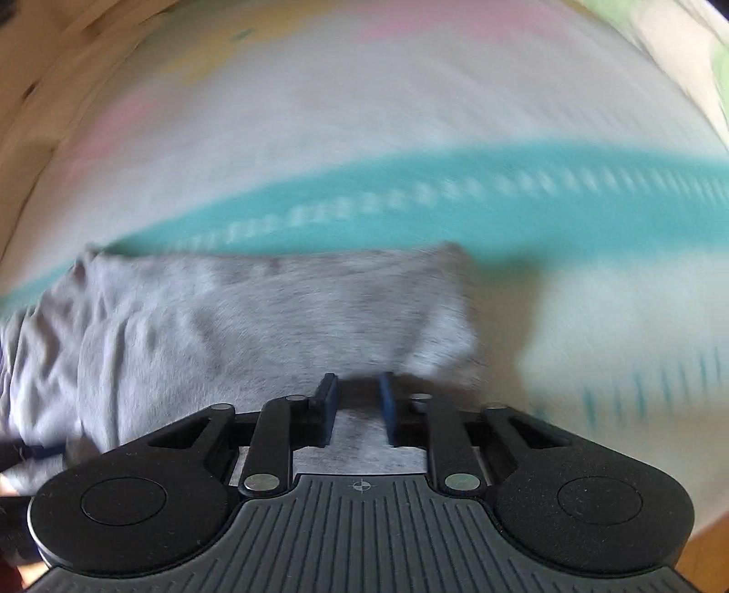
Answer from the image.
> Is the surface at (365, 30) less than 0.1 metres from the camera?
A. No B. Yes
A
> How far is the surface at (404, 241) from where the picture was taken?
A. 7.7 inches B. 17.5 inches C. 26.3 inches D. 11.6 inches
A
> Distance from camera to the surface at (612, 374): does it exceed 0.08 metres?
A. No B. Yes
B
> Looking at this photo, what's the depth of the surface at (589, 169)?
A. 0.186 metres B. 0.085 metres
A
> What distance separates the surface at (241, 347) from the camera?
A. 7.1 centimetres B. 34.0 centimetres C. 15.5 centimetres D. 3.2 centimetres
C
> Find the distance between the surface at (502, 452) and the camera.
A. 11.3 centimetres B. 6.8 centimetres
B
